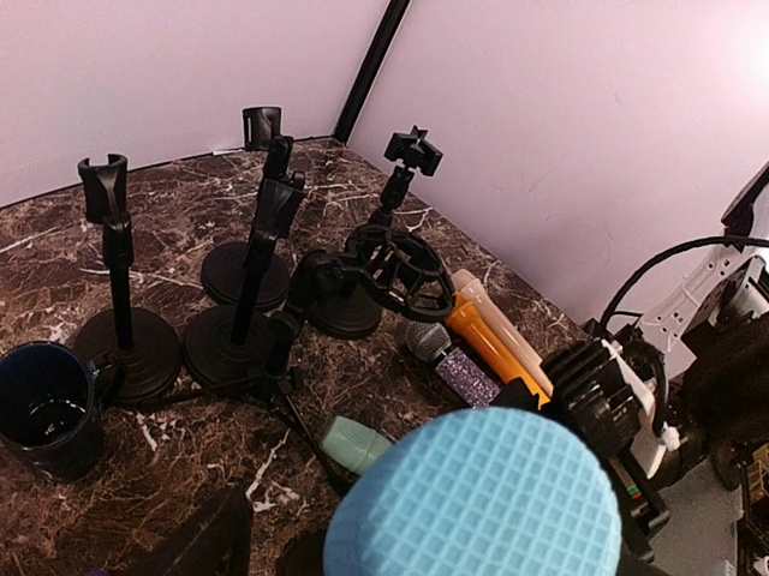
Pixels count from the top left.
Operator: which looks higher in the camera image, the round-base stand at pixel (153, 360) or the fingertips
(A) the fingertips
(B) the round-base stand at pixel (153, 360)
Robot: B
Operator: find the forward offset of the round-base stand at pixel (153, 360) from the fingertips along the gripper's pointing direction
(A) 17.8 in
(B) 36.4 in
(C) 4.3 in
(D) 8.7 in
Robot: D
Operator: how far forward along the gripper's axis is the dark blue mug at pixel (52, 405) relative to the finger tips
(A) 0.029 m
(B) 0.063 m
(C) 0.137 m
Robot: C
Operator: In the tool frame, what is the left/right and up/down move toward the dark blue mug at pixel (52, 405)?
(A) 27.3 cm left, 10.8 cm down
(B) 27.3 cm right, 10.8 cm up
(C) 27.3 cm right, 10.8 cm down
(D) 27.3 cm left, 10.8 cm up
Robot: A
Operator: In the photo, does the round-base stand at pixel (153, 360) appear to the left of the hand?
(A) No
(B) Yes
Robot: B
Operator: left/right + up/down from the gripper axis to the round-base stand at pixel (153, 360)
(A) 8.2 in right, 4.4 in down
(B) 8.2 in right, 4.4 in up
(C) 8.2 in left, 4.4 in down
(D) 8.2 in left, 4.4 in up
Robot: C
